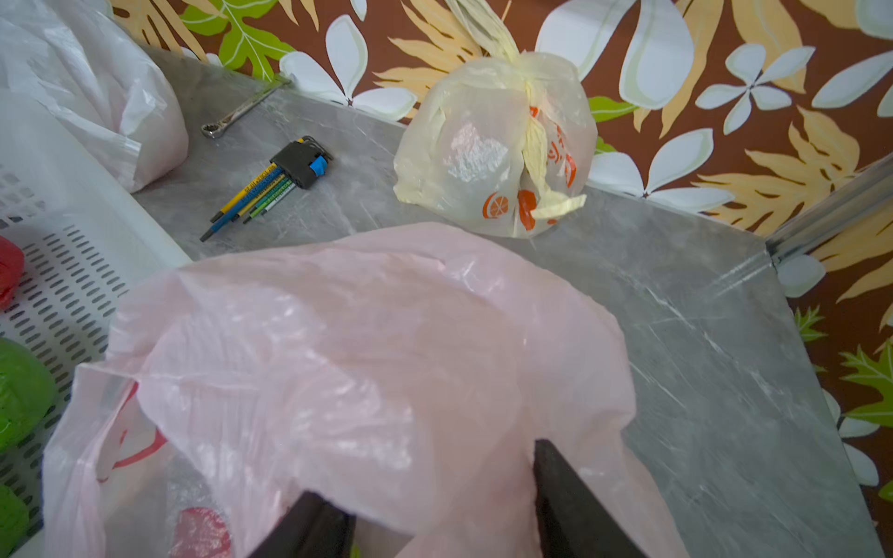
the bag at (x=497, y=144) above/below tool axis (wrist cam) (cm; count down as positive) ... -6.1
